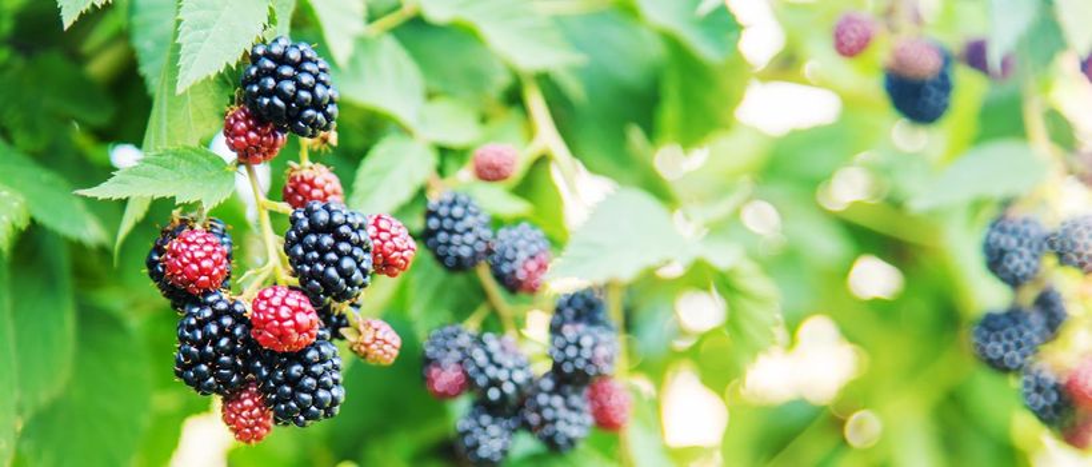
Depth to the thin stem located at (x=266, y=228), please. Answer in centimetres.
The camera is 38.2cm from the thin stem located at (x=266, y=228).
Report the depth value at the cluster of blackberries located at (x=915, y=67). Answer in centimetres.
About 54.2cm from the camera.
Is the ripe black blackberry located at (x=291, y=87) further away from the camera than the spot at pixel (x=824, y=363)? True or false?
False
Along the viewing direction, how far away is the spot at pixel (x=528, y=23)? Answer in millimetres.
Close to 490mm.
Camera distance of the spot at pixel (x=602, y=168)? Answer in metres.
Estimated at 0.537m.
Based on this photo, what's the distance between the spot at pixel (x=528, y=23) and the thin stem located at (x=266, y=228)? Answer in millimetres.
Close to 136mm.
